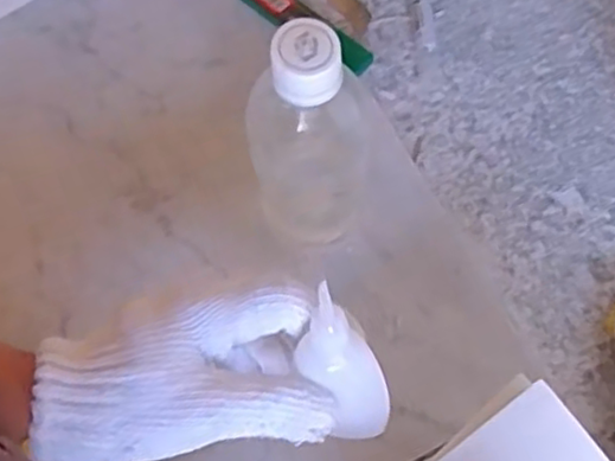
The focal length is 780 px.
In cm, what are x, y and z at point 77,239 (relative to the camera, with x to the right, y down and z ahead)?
(-15.3, 0.6, 52.4)

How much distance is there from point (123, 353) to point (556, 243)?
0.309 m

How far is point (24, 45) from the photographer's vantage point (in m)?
0.560

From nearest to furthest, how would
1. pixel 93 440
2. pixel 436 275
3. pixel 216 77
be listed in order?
pixel 93 440 → pixel 436 275 → pixel 216 77

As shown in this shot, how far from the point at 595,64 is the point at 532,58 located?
0.151ft

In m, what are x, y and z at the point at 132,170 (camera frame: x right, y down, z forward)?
(-0.119, -0.041, 0.530)

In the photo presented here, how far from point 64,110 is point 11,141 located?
0.135 ft

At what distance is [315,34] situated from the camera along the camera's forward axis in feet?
1.057

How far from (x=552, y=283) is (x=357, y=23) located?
0.238m

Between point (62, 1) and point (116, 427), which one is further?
point (62, 1)

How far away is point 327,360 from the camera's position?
33.1cm

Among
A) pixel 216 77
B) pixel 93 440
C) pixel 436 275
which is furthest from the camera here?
pixel 216 77

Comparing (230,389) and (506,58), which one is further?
(506,58)

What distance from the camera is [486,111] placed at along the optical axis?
547mm

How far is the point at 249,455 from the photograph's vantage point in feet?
1.536

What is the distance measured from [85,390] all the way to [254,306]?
0.076 m

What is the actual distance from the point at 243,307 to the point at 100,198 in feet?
0.745

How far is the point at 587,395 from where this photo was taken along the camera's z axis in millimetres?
481

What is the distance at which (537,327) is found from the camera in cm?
49.4

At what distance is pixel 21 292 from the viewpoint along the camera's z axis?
51.8 cm

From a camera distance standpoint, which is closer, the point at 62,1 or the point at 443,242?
the point at 443,242

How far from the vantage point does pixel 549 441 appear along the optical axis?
1.161 ft

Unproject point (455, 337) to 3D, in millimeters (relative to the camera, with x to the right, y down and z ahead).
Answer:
(94, 67, 491)
